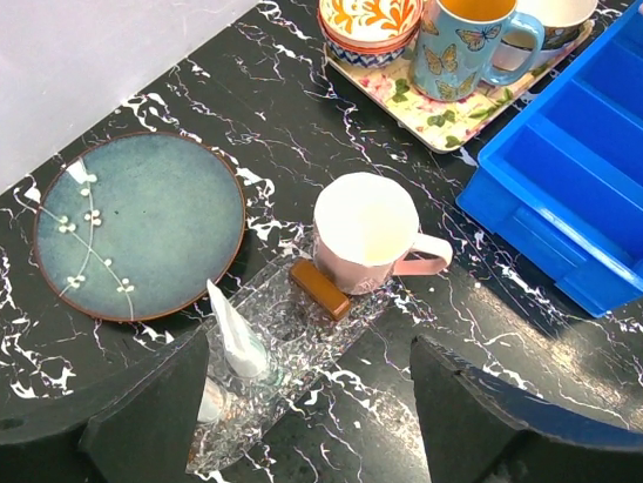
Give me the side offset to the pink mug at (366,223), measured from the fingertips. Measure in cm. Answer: Best guess: 4.4 centimetres right.
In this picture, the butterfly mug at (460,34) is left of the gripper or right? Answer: The butterfly mug at (460,34)? right.
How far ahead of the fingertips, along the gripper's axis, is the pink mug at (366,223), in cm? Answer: Close to 19.2 centimetres.
